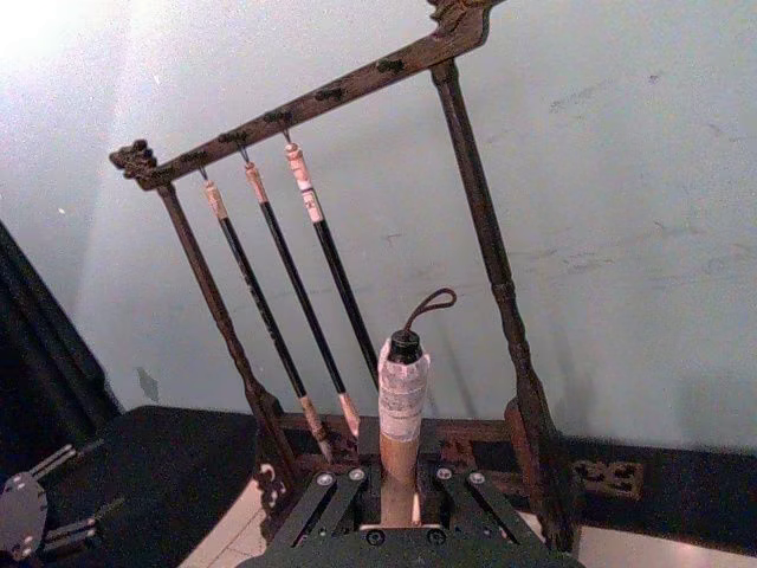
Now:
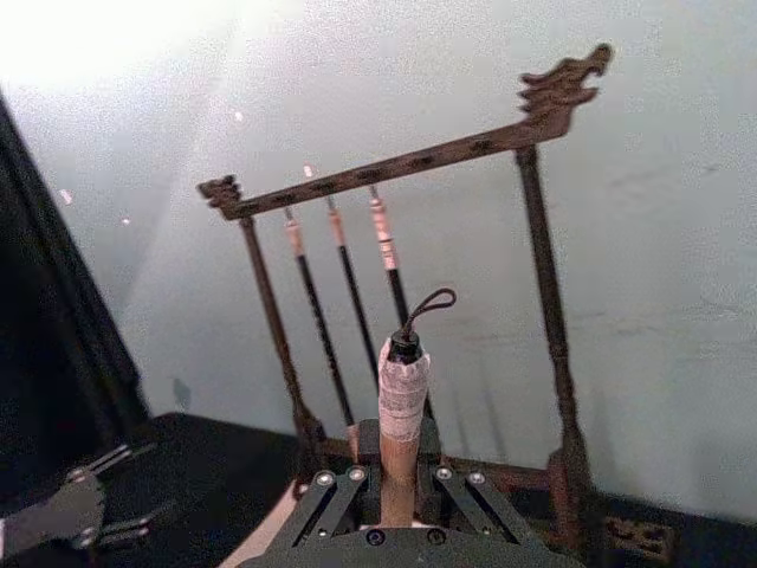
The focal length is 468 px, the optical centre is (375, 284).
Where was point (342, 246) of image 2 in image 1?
[265, 203]
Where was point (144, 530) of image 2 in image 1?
[92, 532]
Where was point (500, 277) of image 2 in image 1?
[448, 224]
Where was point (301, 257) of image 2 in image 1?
[224, 220]
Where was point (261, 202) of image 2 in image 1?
[176, 165]
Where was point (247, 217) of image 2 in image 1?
[166, 184]
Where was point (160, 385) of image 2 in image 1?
[124, 379]
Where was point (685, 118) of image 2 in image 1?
[623, 22]
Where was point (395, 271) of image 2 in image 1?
[322, 223]
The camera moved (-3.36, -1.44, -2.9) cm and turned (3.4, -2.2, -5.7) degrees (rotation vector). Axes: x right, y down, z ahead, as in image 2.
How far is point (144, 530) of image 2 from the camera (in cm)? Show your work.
Same point in image 1: (92, 532)
Lens distortion: small
Without the rotation = (92, 532) rotated by (-3.4, 2.2, 5.7) degrees = (83, 533)
Shift in x = 83 - 144 = -61 px
Pixels from centre = 83 - 375 = -292 px
Depth = (focal length * move right - pixels from centre * move ahead) / shift = (468 * (-3.36) - (-292) * (-2.9)) / (-61) = (-1572.48 - 846.8) / (-61) = -2419.28 / (-61) = 39.7 cm
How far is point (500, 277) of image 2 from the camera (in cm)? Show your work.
Same point in image 1: (448, 224)
Lens distortion: small
Without the rotation = (448, 224) rotated by (-3.4, 2.2, 5.7) degrees = (470, 260)
Shift in x = 470 - 500 = -30 px
Pixels from centre = 470 - 375 = 95 px
Depth = (focal length * move right - pixels from centre * move ahead) / shift = (468 * (-3.36) - 95 * (-2.9)) / (-30) = (-1572.48 - (-275.5)) / (-30) = -1296.98 / (-30) = 43.2 cm
